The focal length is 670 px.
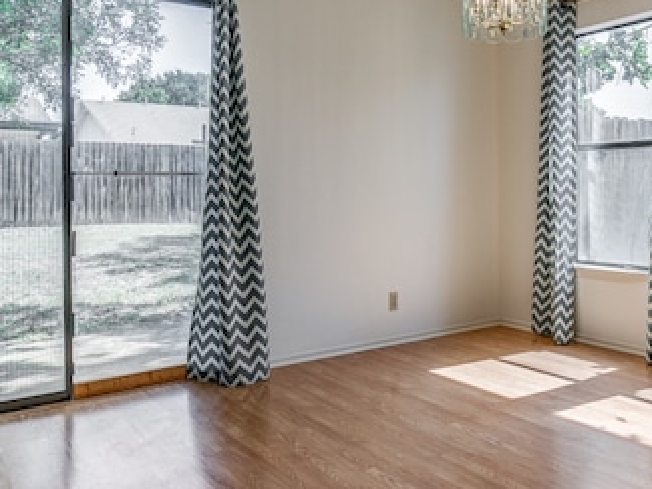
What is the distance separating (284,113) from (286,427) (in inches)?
82.4

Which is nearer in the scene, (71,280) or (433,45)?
(71,280)

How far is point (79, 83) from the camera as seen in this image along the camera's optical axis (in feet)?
12.9

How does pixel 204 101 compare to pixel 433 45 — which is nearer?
pixel 204 101

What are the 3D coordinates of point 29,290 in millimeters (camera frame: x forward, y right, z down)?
(3867, -1585, 233)

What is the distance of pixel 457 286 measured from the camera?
545 cm

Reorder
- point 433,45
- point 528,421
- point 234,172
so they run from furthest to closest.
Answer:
point 433,45 → point 234,172 → point 528,421

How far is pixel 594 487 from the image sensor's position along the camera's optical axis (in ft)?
8.56

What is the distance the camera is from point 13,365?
3877mm

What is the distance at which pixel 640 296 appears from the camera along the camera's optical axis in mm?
4523

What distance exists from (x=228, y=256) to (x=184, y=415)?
949mm

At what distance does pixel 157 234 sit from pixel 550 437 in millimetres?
2529

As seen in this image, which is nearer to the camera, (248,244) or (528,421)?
(528,421)

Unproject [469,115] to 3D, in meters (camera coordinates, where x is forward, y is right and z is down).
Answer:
(5.42, 1.21, -1.08)

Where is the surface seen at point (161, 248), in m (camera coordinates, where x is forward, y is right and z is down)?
(4.25, -0.98, 0.01)

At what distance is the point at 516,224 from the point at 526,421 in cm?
240

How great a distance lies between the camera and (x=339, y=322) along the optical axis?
4878 millimetres

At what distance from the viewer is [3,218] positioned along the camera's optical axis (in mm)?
3764

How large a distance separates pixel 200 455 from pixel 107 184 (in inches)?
67.9

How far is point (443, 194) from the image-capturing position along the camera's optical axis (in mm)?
5312

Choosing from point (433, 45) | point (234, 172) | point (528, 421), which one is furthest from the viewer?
point (433, 45)

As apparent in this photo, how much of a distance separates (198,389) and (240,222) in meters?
1.01

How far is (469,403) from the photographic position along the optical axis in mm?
3689
